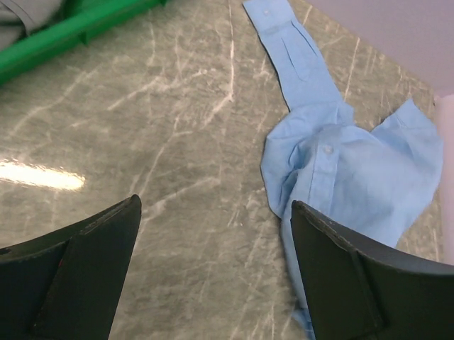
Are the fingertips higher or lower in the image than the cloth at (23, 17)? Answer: lower
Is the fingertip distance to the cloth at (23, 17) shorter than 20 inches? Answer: yep
